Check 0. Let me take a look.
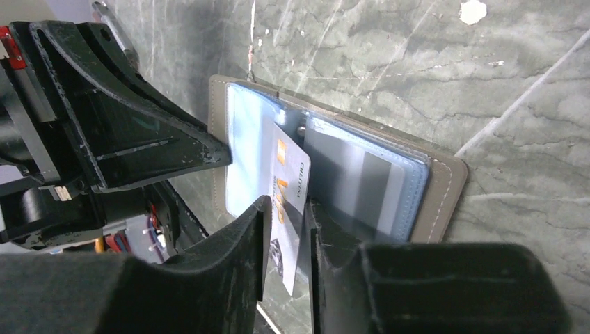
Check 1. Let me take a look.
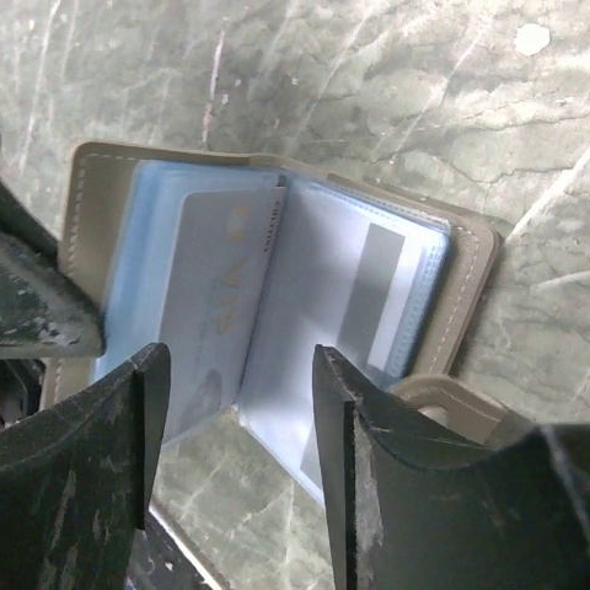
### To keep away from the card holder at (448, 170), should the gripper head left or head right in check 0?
left

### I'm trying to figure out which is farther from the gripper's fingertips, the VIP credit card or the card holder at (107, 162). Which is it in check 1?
the card holder

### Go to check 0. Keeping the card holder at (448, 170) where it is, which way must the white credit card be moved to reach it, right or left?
right

